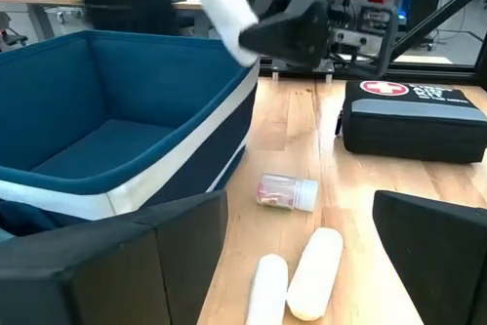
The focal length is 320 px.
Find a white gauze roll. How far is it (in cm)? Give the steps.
Location: (312, 282)
Endpoints: (297, 268), (334, 279)
Apparent span = sqrt((334 - 297)^2 + (279 - 268)^2) = 39 px
True span ≈ 3.0 cm
Distance from the camera = focal length * true span / apparent span = 320 * 3.0 / 39 = 24.6 cm
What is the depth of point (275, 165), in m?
0.405
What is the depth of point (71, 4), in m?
1.756
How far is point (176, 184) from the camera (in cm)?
21.9
